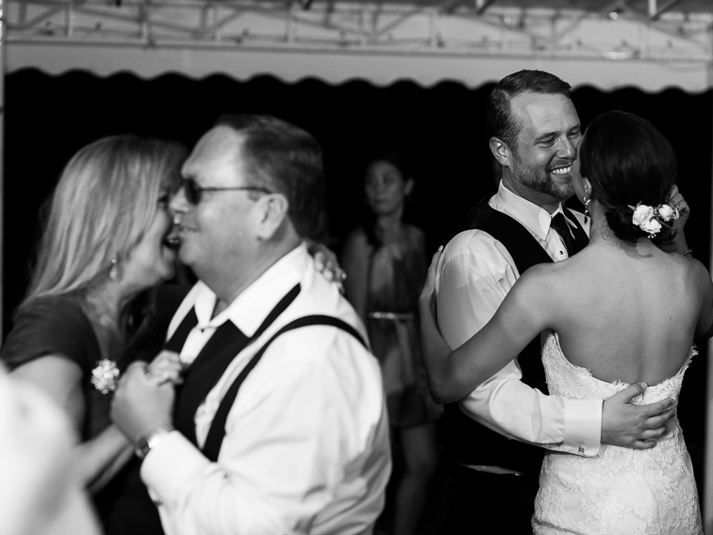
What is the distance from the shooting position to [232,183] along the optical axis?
5.70 feet

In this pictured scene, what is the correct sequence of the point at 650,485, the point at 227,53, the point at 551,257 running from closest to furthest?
the point at 650,485, the point at 551,257, the point at 227,53

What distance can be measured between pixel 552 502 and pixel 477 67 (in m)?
2.67

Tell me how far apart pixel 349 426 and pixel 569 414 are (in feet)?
2.60

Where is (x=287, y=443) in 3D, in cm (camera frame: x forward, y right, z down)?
(151, -12, 29)

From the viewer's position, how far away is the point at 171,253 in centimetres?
208

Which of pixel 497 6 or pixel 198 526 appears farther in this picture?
pixel 497 6

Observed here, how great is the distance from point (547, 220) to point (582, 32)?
2211mm

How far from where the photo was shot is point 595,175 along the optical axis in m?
2.11

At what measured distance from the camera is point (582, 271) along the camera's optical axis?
2096 millimetres

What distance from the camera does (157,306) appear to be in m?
2.22

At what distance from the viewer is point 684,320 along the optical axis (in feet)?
6.97

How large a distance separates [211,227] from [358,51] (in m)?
2.81

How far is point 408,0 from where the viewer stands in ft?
14.4

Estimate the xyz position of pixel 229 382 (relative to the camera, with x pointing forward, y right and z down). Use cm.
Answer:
(164, -23, 21)

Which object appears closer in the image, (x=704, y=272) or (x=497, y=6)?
(x=704, y=272)

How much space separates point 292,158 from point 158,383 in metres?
0.50

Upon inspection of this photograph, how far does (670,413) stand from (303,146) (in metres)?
1.11

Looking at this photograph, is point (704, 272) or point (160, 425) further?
point (704, 272)

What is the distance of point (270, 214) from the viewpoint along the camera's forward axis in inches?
68.5

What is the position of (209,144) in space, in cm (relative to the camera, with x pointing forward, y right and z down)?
(180, -29, -24)

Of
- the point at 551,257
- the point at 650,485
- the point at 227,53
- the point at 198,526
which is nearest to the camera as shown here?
the point at 198,526

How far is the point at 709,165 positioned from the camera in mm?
5165
